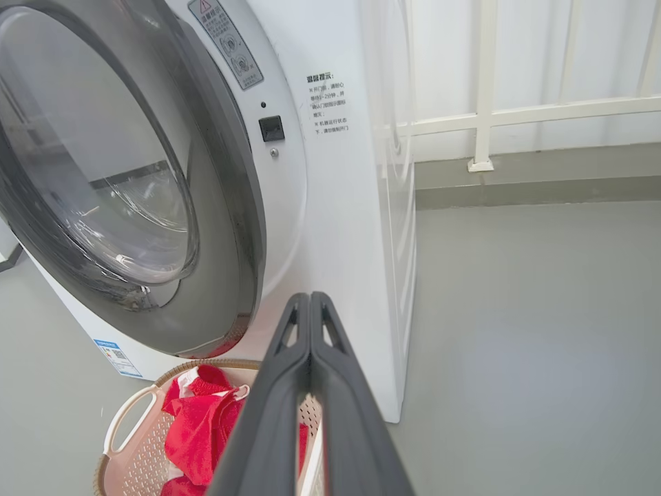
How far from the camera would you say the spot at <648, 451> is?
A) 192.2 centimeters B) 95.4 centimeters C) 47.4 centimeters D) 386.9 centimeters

C)

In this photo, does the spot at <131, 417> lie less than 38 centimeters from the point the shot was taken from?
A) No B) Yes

A)

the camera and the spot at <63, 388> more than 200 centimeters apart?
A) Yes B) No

B)

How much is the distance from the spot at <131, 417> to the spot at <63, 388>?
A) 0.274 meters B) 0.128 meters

A)

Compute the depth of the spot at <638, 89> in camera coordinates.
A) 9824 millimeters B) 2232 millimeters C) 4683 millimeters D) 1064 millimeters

D)

